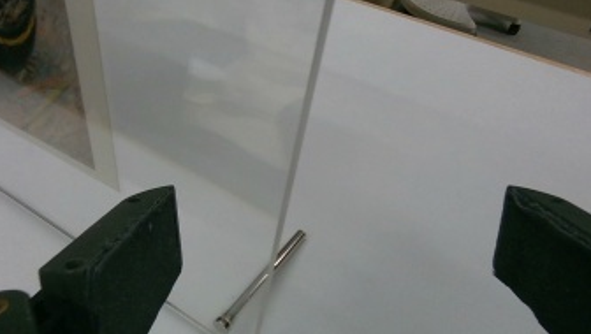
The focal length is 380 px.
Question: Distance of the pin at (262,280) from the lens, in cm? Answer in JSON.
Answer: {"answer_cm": 18.8}

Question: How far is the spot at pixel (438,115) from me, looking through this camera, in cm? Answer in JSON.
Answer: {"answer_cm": 30.1}

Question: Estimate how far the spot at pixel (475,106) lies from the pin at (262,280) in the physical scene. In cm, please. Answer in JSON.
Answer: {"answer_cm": 23.4}

